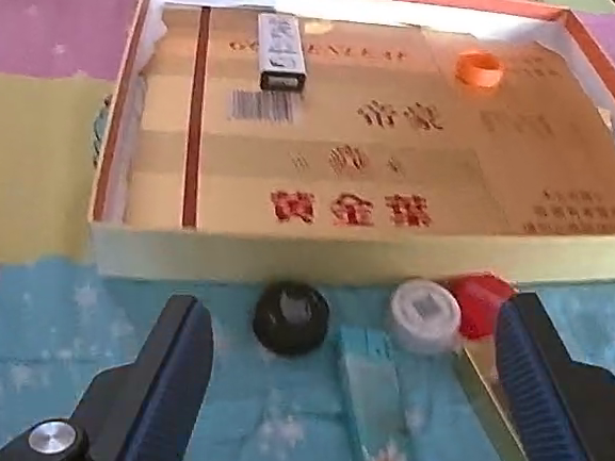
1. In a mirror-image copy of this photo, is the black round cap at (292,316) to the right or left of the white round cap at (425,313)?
right
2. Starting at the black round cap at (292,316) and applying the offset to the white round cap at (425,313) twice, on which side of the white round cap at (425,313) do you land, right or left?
right
